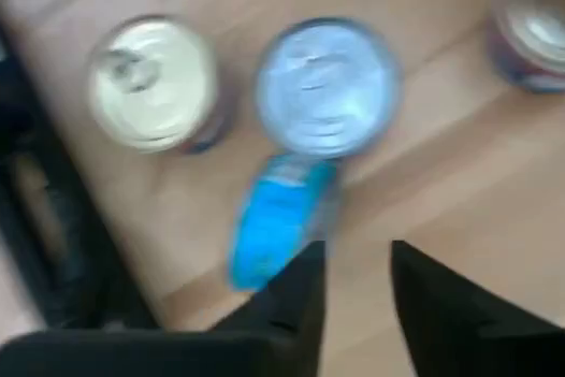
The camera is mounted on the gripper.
<question>With respect to the gripper, is the blue can at pixel 276,219 located on the left or on the right? Tell me briefly.</question>
<answer>That's left.</answer>
<question>Along the gripper's pointing direction, would the blue can at pixel 276,219 lie beyond a 9.6 cm advance? Return a boolean.</question>
<answer>False</answer>
